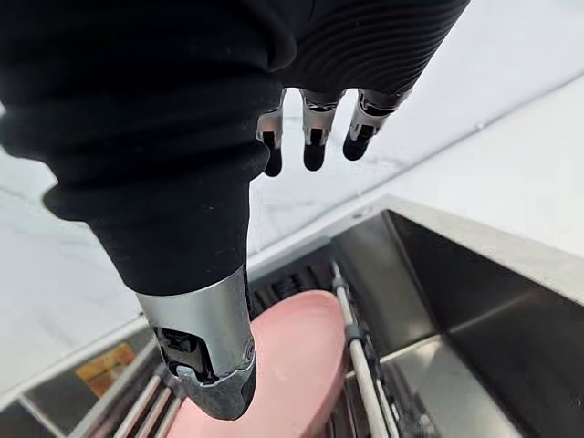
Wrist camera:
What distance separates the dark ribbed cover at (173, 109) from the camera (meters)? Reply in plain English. Seen from the camera, the dark ribbed cover at (173, 109) lies at a depth of 0.045 meters.
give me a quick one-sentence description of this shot A black robotic hand with metallic fingertips hangs over a pink plate in a rack, next to a metal basin and a white marbled surface.
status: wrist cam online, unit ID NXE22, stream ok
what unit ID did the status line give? NXE22
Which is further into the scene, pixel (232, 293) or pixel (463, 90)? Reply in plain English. Between pixel (463, 90) and pixel (232, 293), the one that lies farther from the camera is pixel (463, 90).
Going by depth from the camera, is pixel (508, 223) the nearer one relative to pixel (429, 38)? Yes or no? no
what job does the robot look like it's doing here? It seems to be handling dishes at a rack by a sink.
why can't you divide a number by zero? Because no number multiplied by zero can give back a nonzero value, and for zero itself there's no single answer.
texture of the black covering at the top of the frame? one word Ribbed
